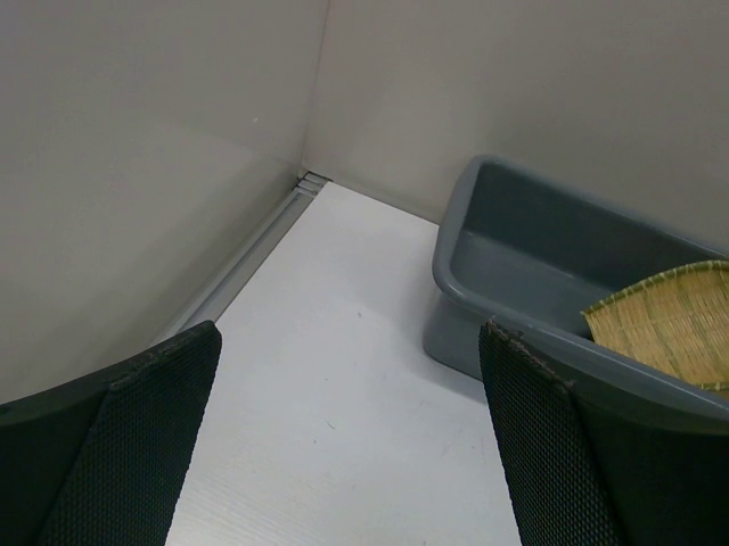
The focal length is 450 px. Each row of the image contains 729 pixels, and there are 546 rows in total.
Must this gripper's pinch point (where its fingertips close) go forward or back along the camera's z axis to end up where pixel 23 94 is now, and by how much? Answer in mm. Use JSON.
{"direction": "forward", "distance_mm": 119}

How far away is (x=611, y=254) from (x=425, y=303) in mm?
346

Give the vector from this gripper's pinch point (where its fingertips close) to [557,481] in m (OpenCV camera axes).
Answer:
(0.044, 0.023, -0.063)

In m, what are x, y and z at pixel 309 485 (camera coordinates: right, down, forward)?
(-0.053, 0.200, 0.428)

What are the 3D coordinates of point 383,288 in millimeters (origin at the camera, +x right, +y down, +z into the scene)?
(27, 16, 649)

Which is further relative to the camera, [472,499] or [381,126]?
[381,126]

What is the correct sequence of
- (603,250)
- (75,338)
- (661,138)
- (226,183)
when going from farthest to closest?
1. (603,250)
2. (661,138)
3. (226,183)
4. (75,338)

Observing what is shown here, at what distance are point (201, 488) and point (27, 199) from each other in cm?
27.6

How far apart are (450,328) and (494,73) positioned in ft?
1.28

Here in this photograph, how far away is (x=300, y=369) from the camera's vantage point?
0.52 meters

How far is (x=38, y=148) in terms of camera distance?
293 mm

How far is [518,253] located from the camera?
0.79m

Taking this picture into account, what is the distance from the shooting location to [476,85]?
2.183ft

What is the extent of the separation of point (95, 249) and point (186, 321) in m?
0.16

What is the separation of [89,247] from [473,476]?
43.7cm

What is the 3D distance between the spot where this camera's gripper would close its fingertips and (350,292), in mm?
477

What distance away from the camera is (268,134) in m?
0.64

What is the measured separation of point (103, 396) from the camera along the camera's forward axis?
8.5 cm

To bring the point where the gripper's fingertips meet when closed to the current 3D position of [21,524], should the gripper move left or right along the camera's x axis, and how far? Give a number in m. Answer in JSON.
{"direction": "left", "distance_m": 0.046}

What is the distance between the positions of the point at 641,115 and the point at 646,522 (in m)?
0.72

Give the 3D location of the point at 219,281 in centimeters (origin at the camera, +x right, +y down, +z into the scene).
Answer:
(-19.1, 0.6, 58.8)

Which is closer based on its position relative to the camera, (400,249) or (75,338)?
(75,338)

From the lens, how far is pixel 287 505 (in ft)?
1.35

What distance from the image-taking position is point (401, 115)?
72.6cm

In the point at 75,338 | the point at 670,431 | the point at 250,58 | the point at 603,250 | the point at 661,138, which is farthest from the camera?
the point at 603,250

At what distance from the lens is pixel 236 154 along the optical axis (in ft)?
1.86

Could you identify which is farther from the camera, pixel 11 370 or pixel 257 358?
pixel 257 358
